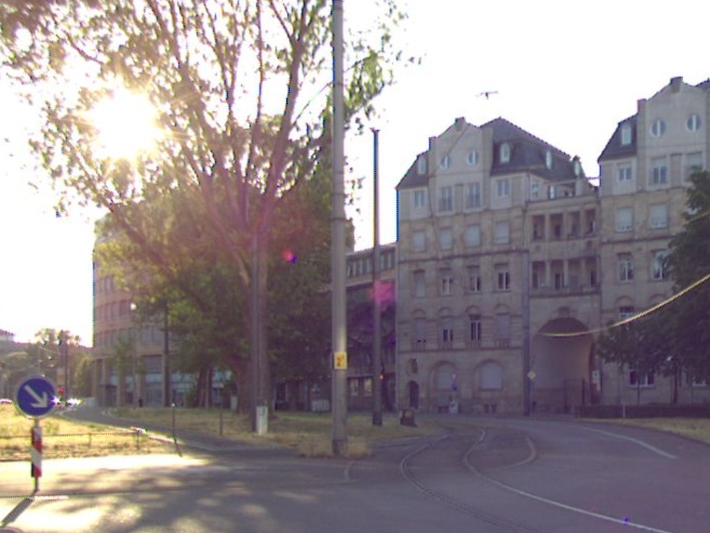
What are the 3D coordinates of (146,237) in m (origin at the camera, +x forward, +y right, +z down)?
(48.45, -9.00, -1.12)

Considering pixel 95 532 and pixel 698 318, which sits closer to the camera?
pixel 95 532

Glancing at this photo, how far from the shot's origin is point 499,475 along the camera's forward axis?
63.9ft

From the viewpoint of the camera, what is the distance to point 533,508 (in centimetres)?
1350

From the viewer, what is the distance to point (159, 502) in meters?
14.3

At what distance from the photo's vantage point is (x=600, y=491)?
15.5 metres

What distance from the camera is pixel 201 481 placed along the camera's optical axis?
1779 cm

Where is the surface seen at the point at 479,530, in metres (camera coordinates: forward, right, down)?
(11.05, 1.31, 2.69)

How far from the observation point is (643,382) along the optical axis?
6838cm

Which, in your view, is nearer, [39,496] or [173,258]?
[39,496]

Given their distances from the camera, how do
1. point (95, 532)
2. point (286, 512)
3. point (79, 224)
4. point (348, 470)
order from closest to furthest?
1. point (95, 532)
2. point (286, 512)
3. point (348, 470)
4. point (79, 224)

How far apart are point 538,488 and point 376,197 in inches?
1074

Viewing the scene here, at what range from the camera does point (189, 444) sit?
30.9 meters

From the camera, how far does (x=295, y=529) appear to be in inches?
438

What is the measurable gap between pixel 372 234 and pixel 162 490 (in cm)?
2686

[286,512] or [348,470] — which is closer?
[286,512]

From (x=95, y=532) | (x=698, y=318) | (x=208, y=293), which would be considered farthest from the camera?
(x=698, y=318)

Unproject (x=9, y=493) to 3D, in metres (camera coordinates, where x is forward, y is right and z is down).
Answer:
(15.80, -4.95, 3.20)

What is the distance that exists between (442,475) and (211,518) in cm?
796

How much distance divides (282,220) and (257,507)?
35.7 m

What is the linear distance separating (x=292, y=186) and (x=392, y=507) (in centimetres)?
3058

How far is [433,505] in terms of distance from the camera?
1392 centimetres

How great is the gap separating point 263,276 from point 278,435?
25.5ft
